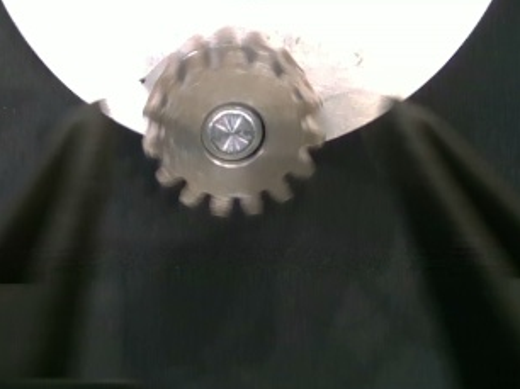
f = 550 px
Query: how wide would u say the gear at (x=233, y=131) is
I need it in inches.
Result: Roughly 1.5 inches
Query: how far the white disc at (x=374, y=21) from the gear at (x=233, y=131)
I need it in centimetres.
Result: Roughly 5.5 centimetres
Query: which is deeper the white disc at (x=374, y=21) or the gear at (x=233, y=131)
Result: The white disc
